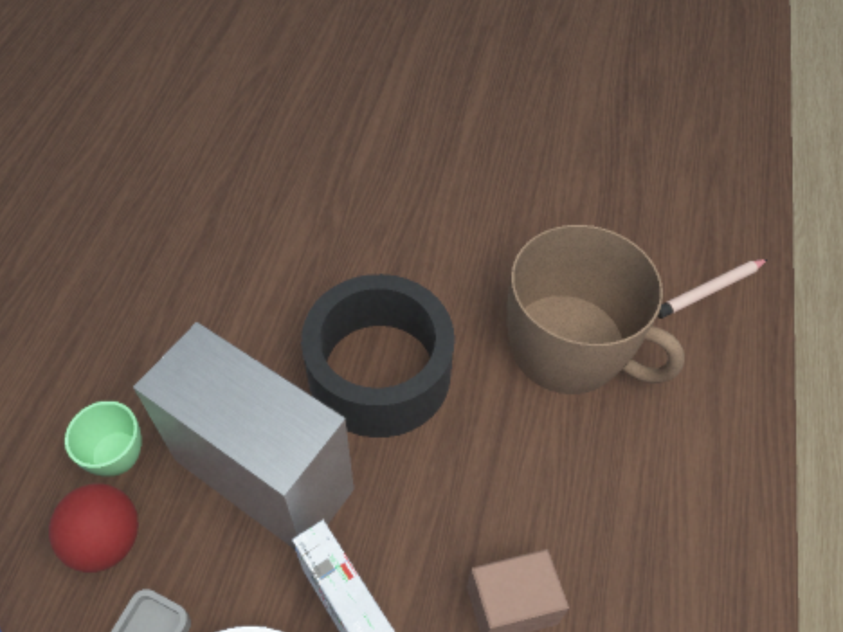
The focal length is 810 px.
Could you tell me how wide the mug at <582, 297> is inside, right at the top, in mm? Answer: Approximately 90mm
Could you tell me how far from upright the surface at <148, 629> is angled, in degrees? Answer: Approximately 90°
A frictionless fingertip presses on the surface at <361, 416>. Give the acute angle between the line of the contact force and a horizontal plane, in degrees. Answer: Approximately 0°
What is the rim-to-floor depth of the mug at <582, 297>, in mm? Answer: Approximately 72mm
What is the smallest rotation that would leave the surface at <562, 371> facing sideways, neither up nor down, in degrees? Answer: Approximately 5°
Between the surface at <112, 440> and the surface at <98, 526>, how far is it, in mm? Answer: Approximately 89mm
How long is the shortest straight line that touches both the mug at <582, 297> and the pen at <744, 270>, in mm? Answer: Approximately 31mm
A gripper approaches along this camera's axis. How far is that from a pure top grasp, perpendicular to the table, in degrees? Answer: Approximately 33°
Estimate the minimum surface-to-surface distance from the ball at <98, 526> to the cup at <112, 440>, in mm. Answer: Approximately 10mm
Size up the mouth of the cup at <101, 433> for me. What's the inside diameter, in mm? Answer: Approximately 42mm
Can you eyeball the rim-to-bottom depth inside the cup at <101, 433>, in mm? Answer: Approximately 31mm
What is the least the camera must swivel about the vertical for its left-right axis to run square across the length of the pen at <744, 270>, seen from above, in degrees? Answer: Approximately 59°
